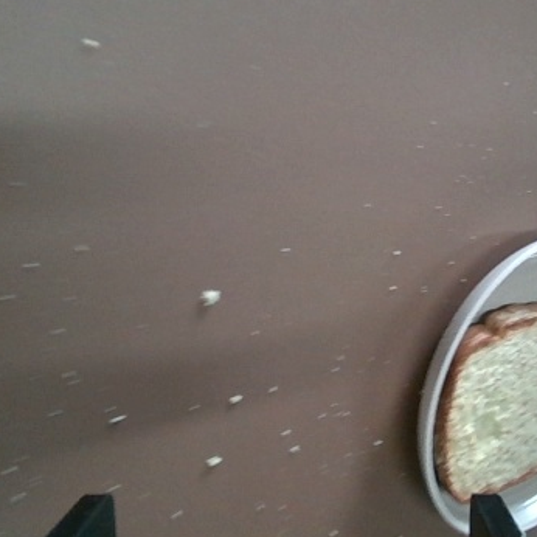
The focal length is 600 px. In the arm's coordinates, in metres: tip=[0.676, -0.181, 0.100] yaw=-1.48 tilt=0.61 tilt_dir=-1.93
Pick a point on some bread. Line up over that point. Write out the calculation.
Bread: pixel (522, 385)
Where the gripper would land: (168, 356)
Error right in the picture: about 0.192 m
Error up in the picture: about -0.063 m
Picture right, in the arm's axes = (cos(yaw), sin(yaw)) = (cos(-1.48), sin(-1.48)) = (0.091, -0.996)
Picture up, in the arm's axes = (-sin(yaw), cos(yaw)) = (0.996, 0.091)
Move = error right * picture right + error up * picture up = 0.192 * (0.091, -0.996) + (-0.063) * (0.996, 0.091) = (-0.045, -0.197) m
New position = tip + move = (0.676, -0.181) + (-0.045, -0.197) = (0.631, -0.378) m
Distance to move = sqrt((-0.045)^2 + (-0.197)^2) = 0.202 m
Already lined up (within 0.02 m)? 0.202 >= 0.02, so no
